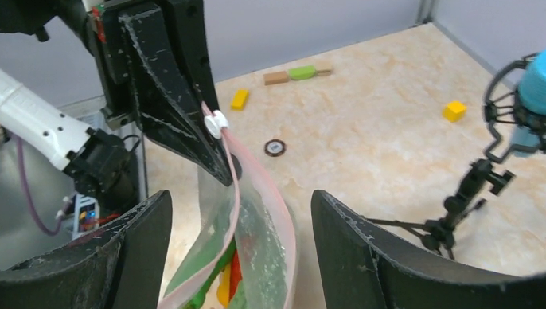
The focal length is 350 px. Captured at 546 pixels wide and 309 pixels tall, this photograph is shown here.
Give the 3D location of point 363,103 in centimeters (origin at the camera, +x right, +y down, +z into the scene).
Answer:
(17.7, -10.2, 69.1)

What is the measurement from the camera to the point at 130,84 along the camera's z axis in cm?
21.9

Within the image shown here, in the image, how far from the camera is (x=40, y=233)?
1.849 feet

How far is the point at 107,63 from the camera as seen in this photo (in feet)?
0.666

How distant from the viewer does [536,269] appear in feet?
1.553

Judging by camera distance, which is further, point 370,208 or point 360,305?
point 370,208

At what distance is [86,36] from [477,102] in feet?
2.207

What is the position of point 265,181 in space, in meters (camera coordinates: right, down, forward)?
(-0.005, 0.018, 0.225)

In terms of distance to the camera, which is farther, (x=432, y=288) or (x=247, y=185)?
(x=247, y=185)

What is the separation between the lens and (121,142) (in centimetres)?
51.5

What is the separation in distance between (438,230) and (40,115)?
546mm

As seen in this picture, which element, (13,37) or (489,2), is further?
(489,2)

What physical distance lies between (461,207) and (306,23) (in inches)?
22.86

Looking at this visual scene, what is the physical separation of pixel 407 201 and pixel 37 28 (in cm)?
52.2

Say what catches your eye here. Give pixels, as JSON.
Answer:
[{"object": "bag", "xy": [263, 267]}]

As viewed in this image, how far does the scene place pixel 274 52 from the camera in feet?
2.759

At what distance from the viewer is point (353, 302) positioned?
95mm

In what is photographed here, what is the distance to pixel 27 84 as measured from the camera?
0.711m
